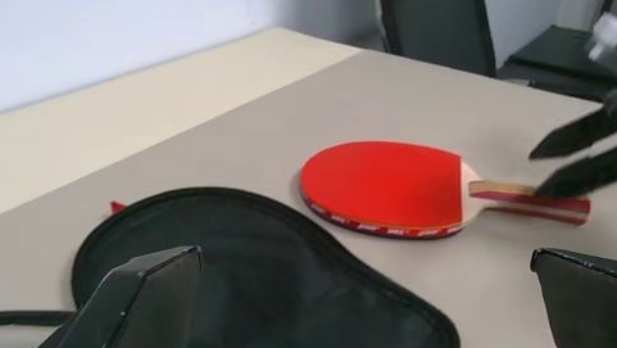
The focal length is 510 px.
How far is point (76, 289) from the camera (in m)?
0.329
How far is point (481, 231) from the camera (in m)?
0.416
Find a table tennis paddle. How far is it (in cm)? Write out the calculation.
Pixel: (391, 189)
Opposite edges: (300, 176), (588, 217)
Apparent span = sqrt((588 - 300)**2 + (217 - 176)**2) = 291 px
Physical span ~ 24.5 cm
Depth = focal length * physical span / apparent span = 510 * 24.5 / 291 = 42.9 cm
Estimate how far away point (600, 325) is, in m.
0.080
